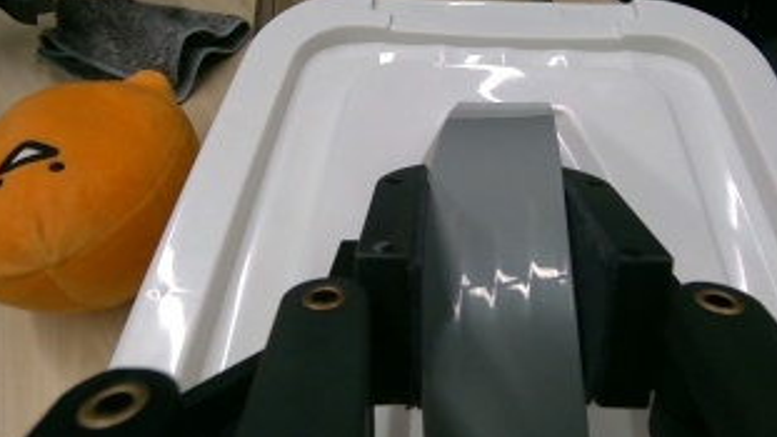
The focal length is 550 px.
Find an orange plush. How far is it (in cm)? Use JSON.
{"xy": [61, 198], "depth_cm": 24.8}
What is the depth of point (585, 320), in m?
0.08
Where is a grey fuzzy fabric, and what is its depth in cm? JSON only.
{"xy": [121, 36], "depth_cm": 45.7}
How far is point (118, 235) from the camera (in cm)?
26.1
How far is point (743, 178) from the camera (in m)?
0.15
